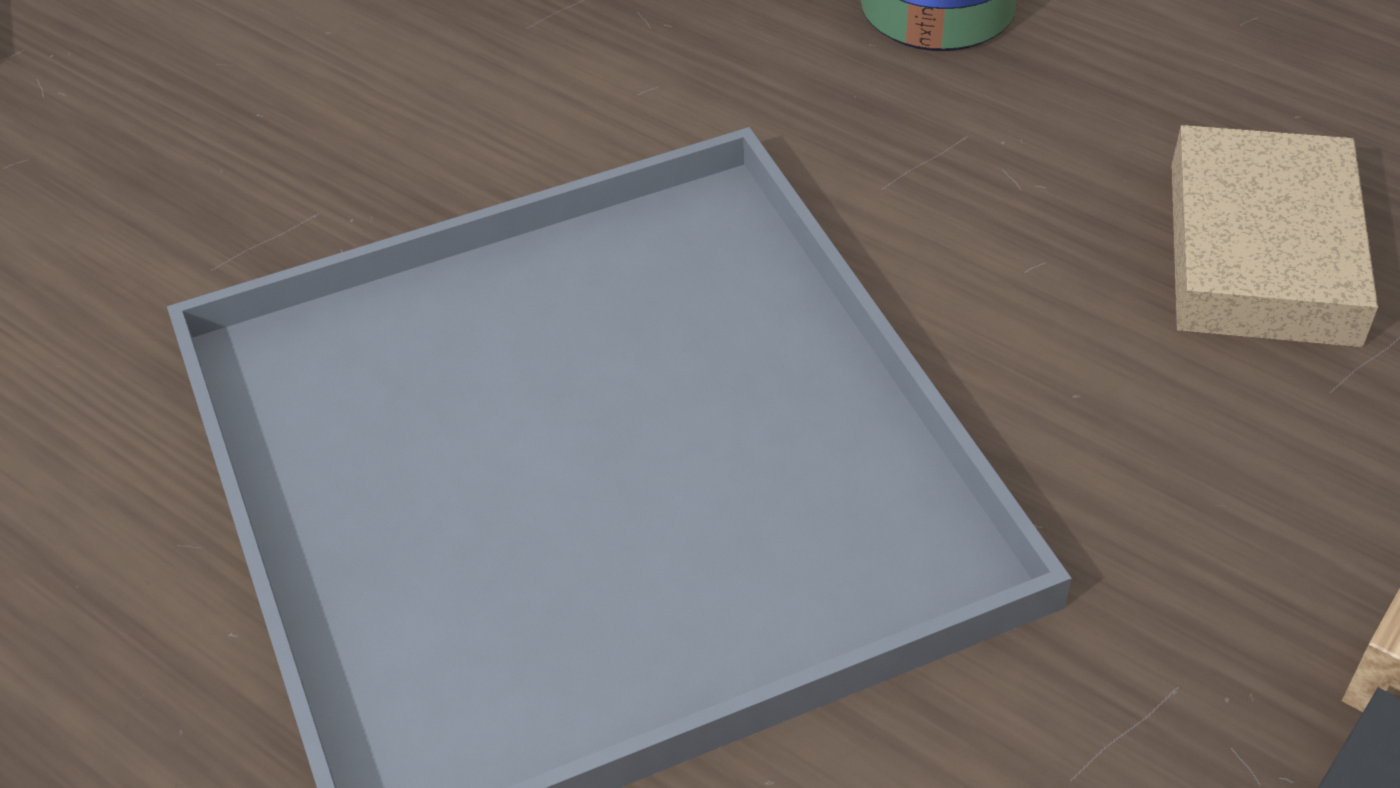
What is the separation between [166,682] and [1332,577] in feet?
1.52

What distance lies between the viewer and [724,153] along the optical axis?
83.4cm

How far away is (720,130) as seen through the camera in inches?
34.17

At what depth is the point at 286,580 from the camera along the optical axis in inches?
26.98

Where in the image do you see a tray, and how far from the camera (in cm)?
[595, 482], 71.4 cm

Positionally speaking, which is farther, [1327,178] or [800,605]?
[1327,178]

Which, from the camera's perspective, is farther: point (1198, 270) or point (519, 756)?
point (1198, 270)

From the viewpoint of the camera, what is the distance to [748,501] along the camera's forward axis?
0.70 metres

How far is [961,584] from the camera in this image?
67.3 centimetres

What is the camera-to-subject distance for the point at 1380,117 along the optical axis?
857 mm

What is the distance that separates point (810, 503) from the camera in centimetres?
70.2

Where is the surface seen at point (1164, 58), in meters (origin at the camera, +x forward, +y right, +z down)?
(0.895, 0.246, -0.178)

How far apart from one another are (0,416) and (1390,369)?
61.8 cm

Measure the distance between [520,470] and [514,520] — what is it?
0.03 m

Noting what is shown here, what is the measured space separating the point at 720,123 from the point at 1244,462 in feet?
1.05

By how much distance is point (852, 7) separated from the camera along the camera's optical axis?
934mm

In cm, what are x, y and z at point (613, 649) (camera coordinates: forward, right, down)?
(65.8, -3.4, 10.0)
